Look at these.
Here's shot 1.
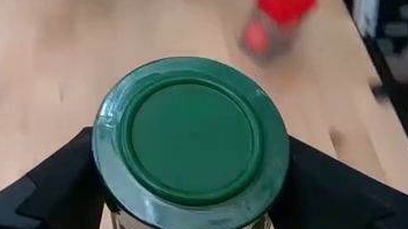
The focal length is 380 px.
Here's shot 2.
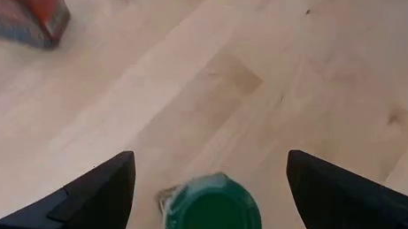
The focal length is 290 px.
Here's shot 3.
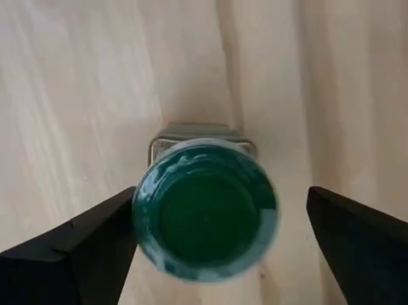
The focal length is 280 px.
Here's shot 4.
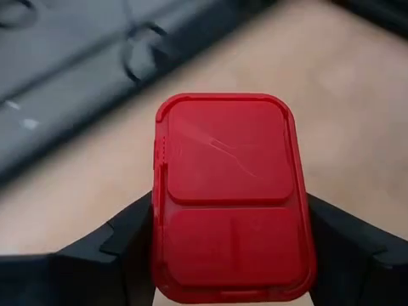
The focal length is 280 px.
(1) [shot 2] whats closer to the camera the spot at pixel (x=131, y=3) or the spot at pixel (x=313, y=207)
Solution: spot at pixel (x=313, y=207)
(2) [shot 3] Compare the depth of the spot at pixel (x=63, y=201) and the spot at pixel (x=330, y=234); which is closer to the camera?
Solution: spot at pixel (x=330, y=234)
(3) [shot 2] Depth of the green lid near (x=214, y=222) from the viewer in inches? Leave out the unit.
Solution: 5
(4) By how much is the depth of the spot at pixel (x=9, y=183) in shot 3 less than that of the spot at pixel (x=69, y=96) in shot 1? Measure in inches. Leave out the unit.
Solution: 9
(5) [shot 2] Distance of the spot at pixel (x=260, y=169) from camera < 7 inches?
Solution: no
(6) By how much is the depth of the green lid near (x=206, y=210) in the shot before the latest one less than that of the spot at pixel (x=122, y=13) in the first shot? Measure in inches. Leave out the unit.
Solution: 15
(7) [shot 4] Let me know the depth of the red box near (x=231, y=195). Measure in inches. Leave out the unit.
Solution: 3
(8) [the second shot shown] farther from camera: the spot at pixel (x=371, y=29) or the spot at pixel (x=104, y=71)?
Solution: spot at pixel (x=371, y=29)
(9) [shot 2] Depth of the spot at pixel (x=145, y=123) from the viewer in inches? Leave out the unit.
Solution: 9
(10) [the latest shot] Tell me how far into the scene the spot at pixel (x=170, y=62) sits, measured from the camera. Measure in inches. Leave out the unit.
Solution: 13
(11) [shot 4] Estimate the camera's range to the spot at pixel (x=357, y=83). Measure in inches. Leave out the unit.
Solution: 14
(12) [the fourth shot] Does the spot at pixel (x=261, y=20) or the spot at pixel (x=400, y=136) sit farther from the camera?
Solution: spot at pixel (x=261, y=20)
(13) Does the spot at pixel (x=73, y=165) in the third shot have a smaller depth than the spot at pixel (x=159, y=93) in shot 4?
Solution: yes
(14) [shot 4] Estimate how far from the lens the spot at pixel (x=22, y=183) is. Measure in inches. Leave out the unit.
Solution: 10
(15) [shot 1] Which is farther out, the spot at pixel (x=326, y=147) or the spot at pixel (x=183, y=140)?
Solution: spot at pixel (x=326, y=147)
